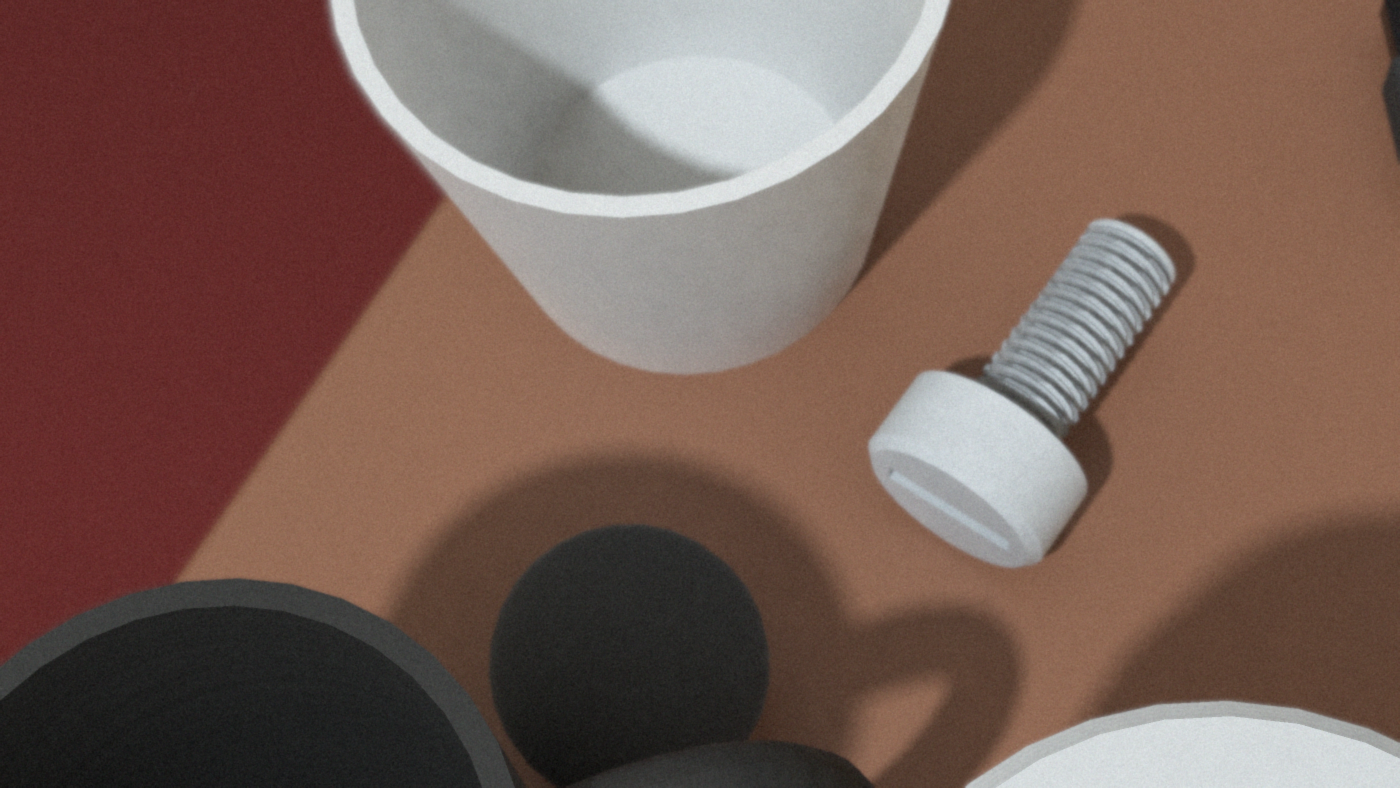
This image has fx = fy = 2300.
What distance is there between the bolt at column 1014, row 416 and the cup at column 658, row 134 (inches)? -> ~3 inches
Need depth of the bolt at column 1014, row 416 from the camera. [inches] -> ~13 inches
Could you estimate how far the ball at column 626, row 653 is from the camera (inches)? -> ~12 inches
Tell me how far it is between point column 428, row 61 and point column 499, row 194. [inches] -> ~2 inches
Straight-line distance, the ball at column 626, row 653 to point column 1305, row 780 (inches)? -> ~5 inches
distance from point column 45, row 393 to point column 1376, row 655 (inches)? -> ~43 inches
